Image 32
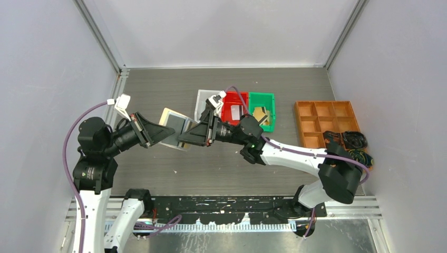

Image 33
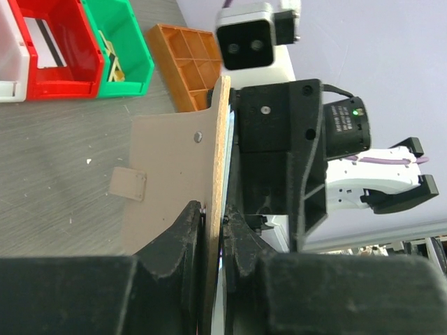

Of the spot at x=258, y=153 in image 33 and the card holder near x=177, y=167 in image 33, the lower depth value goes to the card holder near x=177, y=167 in image 33.
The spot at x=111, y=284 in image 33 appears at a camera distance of 3.3 centimeters.
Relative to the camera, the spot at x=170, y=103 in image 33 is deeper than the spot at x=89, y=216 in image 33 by 25.5 centimeters.
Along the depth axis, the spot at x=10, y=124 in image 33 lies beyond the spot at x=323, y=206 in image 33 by 18.6 centimeters.
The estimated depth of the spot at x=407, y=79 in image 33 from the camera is 73.3 centimeters.
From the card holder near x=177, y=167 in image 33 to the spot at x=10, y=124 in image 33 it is 36.9 centimeters.
